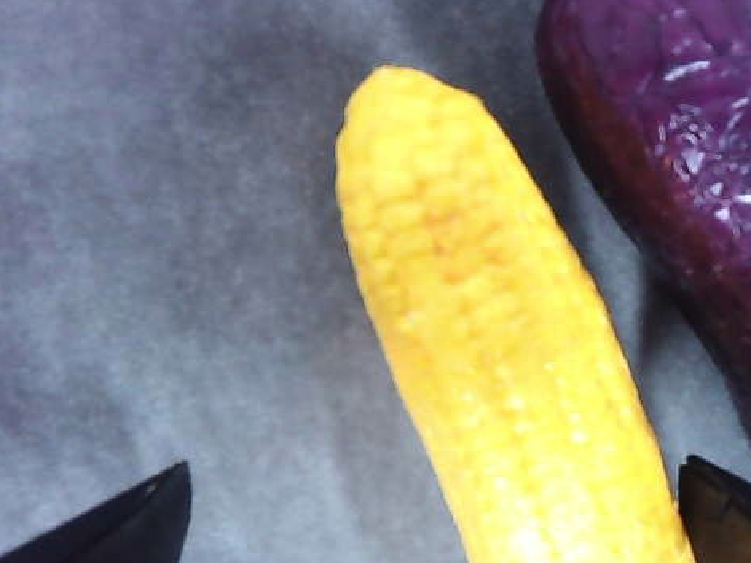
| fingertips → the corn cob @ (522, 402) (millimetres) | 31 |
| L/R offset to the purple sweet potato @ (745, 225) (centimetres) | right: 4.8 |
